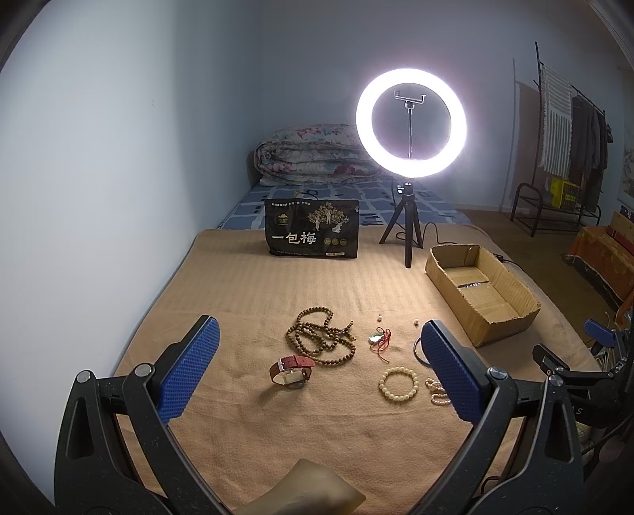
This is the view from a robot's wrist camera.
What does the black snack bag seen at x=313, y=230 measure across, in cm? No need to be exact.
About 14 cm
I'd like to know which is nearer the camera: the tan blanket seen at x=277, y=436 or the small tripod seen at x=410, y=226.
The tan blanket
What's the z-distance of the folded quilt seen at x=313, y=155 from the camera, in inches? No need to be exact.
About 49 in
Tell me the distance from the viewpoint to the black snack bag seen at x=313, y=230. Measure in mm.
About 606 mm
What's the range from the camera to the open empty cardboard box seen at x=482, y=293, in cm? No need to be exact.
About 46 cm
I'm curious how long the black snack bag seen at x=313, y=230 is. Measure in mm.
About 235 mm
